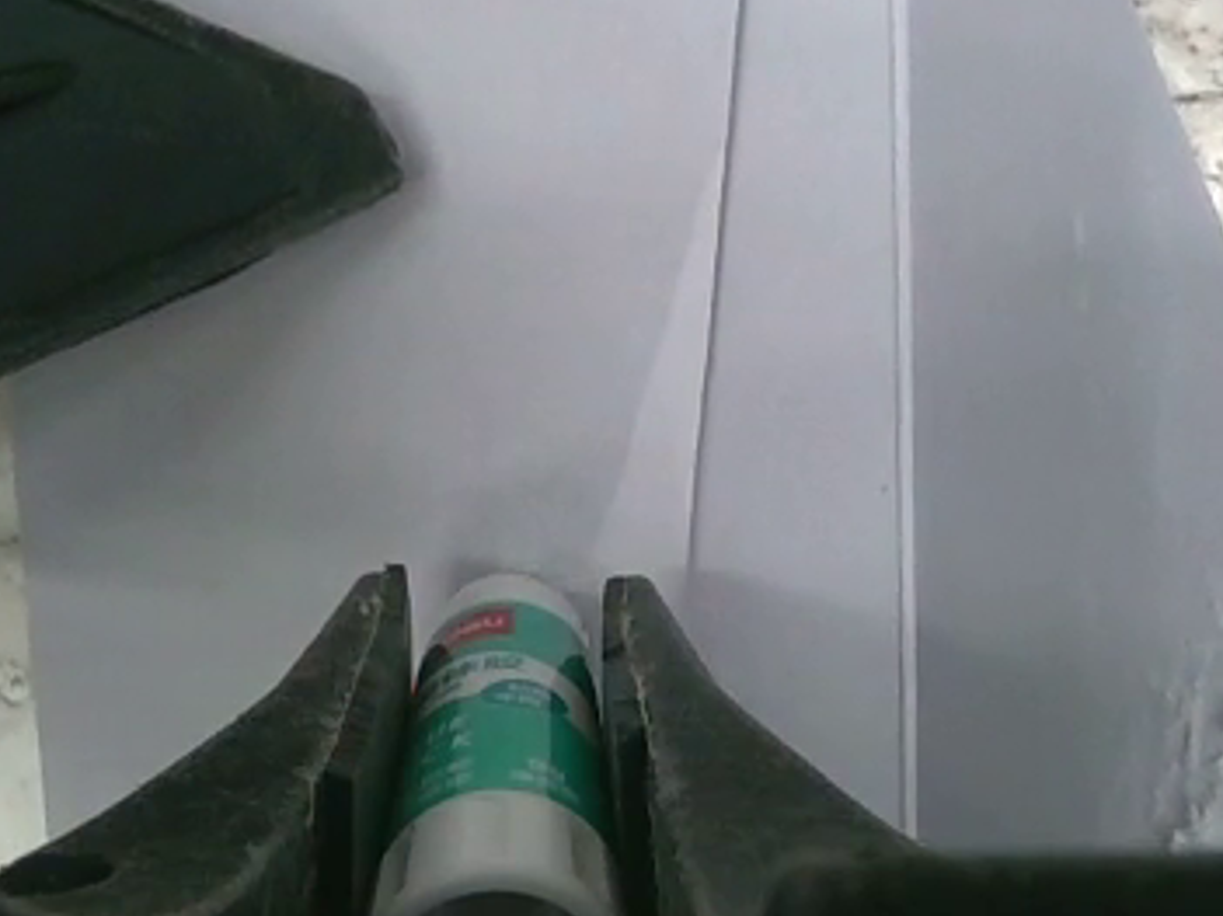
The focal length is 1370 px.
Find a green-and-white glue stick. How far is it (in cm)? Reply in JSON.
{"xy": [500, 795], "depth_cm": 9.9}
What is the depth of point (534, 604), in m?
0.14
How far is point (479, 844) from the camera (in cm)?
9.3
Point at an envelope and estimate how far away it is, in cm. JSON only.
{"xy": [503, 255], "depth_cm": 16.0}
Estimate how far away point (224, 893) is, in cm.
7.0
